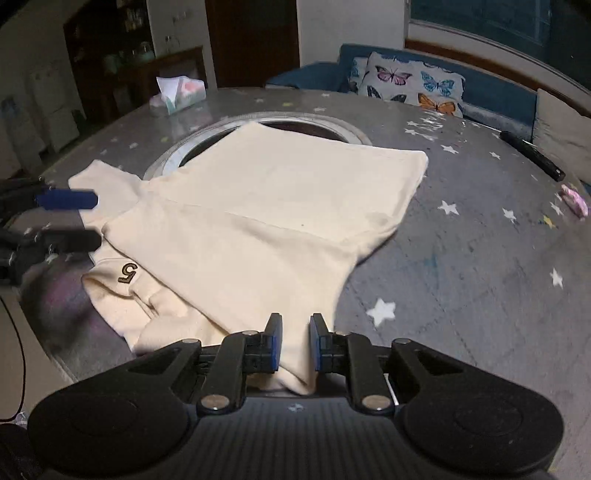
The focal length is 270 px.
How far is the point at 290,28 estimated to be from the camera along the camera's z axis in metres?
1.580

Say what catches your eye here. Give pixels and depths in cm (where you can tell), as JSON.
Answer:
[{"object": "cream garment", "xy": [266, 207], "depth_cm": 26.5}, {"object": "round inset ring", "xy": [177, 155]}, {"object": "grey star-patterned table", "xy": [480, 240], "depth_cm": 22.2}]

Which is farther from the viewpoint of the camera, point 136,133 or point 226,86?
point 226,86

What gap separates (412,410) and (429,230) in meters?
0.217

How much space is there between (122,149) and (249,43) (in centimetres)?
215.3

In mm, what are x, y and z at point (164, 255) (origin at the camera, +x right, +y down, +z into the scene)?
(-110, 0, 213)

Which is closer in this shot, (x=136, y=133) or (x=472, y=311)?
(x=472, y=311)

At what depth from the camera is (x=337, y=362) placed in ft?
0.305

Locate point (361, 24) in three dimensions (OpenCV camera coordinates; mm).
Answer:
(461, -1604, 1366)

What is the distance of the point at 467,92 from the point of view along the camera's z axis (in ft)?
4.001

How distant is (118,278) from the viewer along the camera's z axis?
19.4 centimetres

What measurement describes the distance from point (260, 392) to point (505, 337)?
17.8 cm

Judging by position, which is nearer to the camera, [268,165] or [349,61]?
[268,165]

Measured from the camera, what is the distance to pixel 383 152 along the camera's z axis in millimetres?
324

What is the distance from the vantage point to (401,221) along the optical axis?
0.243 meters

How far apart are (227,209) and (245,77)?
243.1cm

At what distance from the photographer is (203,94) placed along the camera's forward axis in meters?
0.575

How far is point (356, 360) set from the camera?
78 mm
